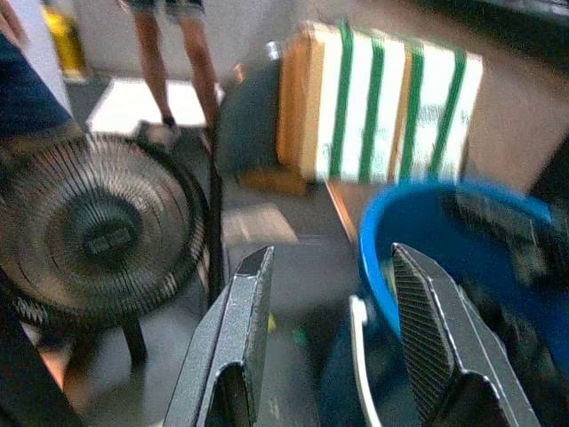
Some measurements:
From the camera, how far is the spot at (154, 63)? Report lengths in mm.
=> Estimated at 1261mm.
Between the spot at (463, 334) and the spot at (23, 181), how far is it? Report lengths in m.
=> About 0.573m.
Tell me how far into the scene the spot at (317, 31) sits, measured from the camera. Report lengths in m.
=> The depth is 0.418m.
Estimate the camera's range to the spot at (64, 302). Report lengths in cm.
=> The spot at (64, 302) sits about 54.4cm away.
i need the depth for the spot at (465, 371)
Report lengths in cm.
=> 6.4cm.
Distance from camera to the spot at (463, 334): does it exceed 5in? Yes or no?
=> no
